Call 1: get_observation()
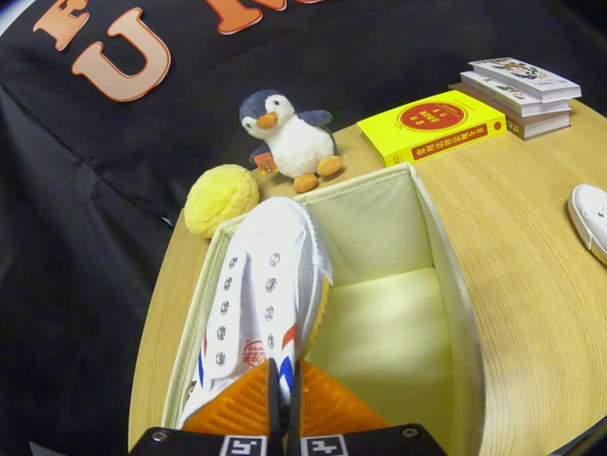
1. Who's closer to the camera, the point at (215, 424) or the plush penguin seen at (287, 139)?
The point at (215, 424)
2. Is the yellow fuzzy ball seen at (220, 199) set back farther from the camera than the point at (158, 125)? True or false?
False
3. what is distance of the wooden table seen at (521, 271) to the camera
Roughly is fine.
About 9 in
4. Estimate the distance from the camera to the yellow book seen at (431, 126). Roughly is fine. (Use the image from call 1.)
About 17 in
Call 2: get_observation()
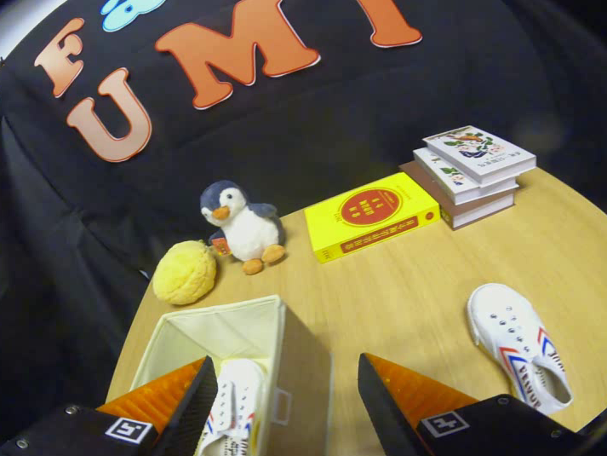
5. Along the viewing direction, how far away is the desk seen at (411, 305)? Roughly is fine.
About 15 in
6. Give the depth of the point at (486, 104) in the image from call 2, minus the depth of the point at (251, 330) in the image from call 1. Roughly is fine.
19 in
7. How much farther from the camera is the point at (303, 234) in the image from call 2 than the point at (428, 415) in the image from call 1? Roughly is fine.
19 in
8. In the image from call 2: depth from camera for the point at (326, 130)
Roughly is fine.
About 28 in
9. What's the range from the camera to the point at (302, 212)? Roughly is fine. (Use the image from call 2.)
About 30 in
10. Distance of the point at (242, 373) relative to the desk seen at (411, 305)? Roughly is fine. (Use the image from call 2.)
About 11 in
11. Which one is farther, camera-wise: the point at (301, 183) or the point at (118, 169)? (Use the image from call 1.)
The point at (118, 169)
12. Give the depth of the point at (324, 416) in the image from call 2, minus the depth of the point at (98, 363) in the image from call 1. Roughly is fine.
-14 in
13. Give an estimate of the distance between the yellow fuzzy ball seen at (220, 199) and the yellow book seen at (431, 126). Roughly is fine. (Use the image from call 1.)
About 16 in
